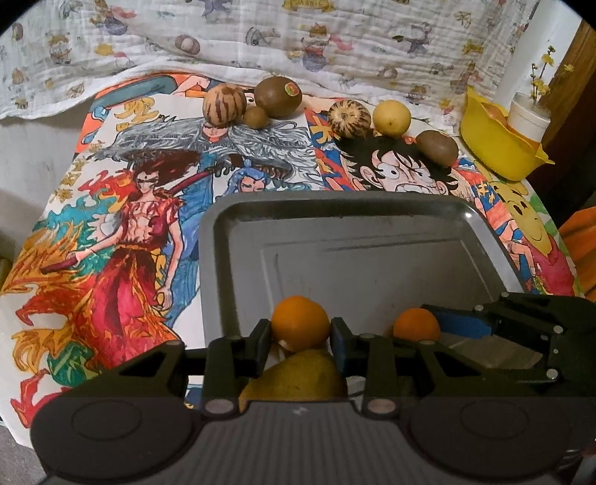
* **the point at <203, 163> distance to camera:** 23.6 centimeters
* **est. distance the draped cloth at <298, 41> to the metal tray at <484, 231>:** 34.6 centimeters
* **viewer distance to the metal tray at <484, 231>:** 26.7 centimeters
